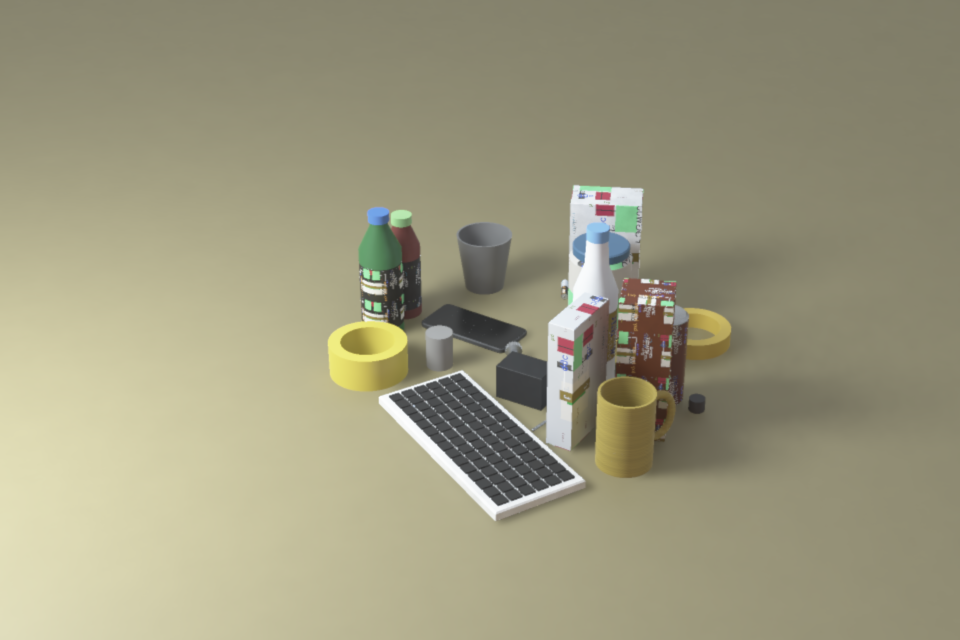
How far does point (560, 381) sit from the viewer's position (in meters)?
1.891

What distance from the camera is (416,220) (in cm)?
251.6

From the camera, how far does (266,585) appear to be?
5.609 ft

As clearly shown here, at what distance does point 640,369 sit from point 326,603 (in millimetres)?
502

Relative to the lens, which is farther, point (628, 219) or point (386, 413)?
point (628, 219)

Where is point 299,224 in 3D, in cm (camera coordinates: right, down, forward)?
(-30.0, -15.9, 250.6)

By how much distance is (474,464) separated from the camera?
1885 mm

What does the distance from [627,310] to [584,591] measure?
36.4 centimetres

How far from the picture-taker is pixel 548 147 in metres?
2.776

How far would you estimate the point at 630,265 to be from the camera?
83.93 inches

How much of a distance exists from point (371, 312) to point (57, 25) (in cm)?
159.2

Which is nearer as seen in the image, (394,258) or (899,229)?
(394,258)

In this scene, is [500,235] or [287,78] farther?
[287,78]

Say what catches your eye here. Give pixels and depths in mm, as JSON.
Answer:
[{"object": "keyboard", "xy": [481, 445], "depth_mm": 1917}, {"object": "box", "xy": [576, 369], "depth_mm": 1881}]

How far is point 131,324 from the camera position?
2.222m

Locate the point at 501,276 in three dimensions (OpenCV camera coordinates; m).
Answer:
(0.033, -0.066, 2.288)

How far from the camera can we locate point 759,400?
2035mm

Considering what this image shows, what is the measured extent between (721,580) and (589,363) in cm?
34.0
